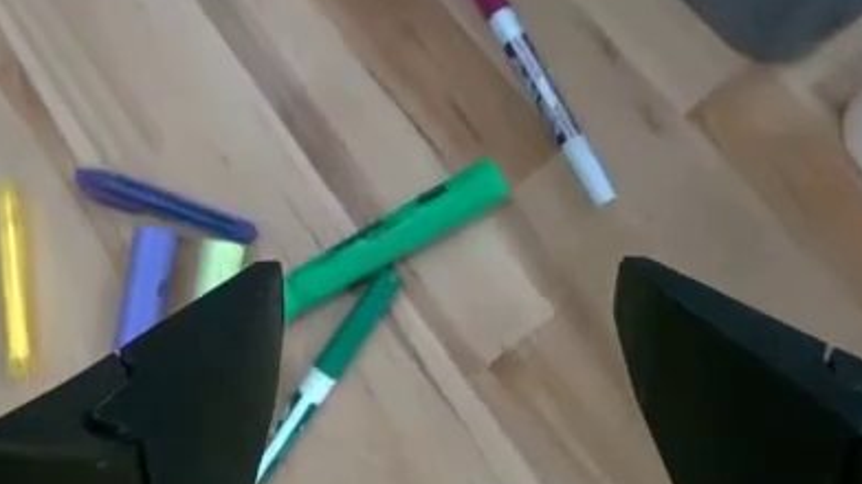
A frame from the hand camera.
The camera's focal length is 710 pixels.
Suppose a coordinate system puts the purple highlighter @ (x=155, y=240) at a lower x than the slim green marker @ (x=370, y=309). Toward which image side, right or left, does x increase?
Right.
To crop away whatever lies beyond the thick green highlighter @ (x=458, y=201), on the side opposite the purple highlighter @ (x=155, y=240), which edge of the image would you trim, left or right?
Right.
